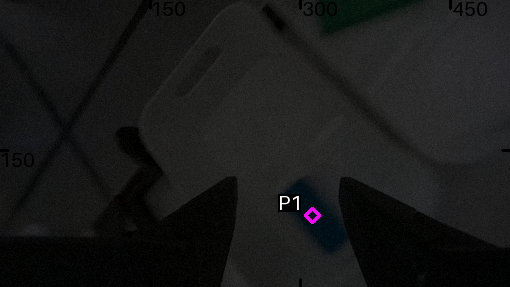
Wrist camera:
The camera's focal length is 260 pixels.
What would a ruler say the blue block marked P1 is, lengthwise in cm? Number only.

6.5

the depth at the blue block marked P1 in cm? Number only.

22.9

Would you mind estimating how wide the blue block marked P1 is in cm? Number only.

2.6

